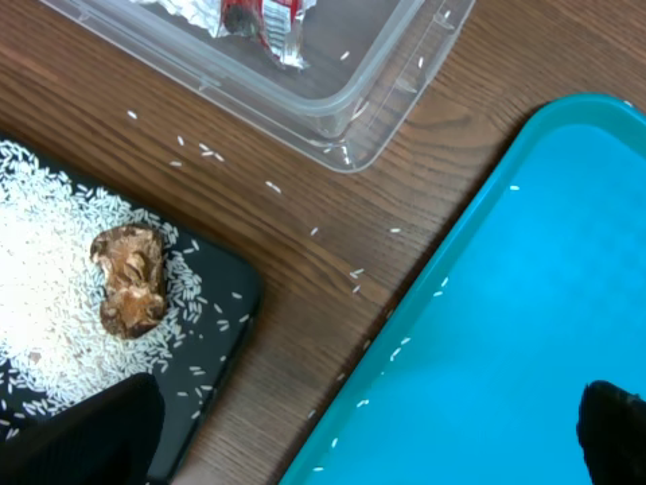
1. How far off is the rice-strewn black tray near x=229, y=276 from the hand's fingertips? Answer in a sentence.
Right now, the rice-strewn black tray near x=229, y=276 is 19.7 centimeters from the gripper tips.
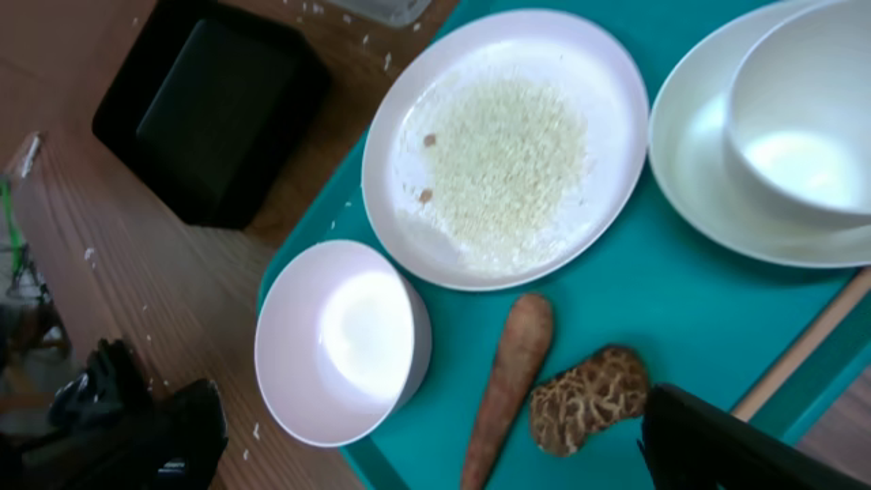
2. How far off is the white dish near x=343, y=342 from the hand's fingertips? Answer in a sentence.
Right now, the white dish near x=343, y=342 is 22.5 centimeters from the gripper tips.
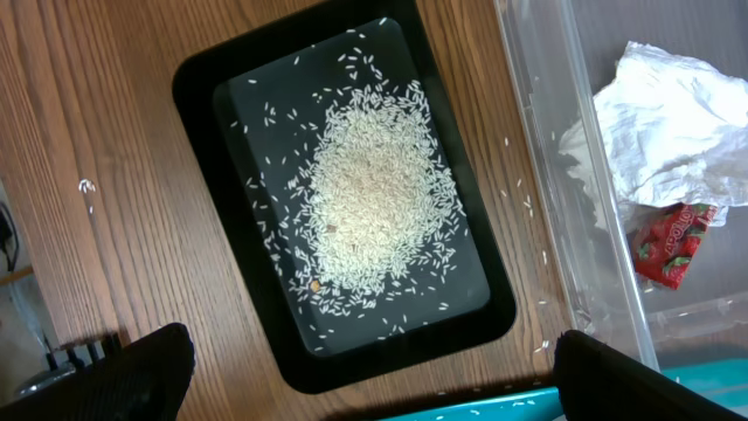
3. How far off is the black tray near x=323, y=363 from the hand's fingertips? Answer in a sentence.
Right now, the black tray near x=323, y=363 is 25.4 centimeters from the gripper tips.
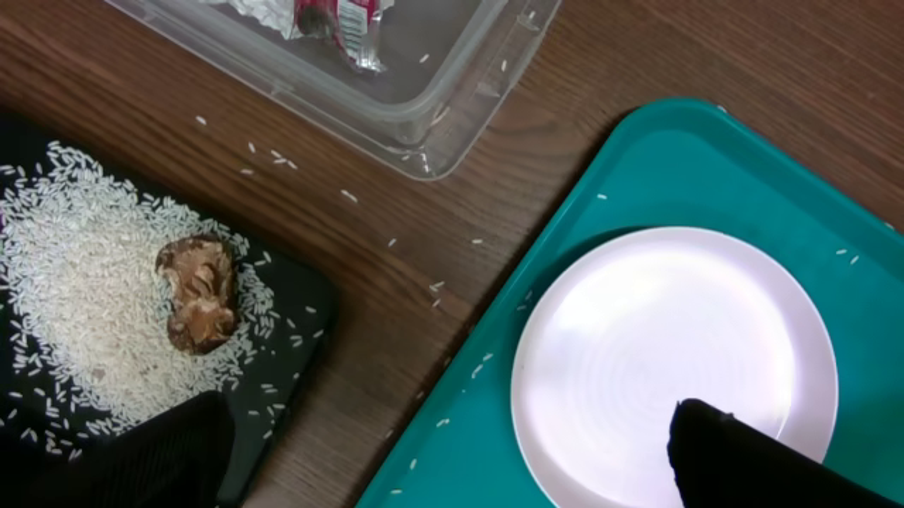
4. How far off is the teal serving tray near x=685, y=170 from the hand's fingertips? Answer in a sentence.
Right now, the teal serving tray near x=685, y=170 is 24.7 centimeters from the gripper tips.
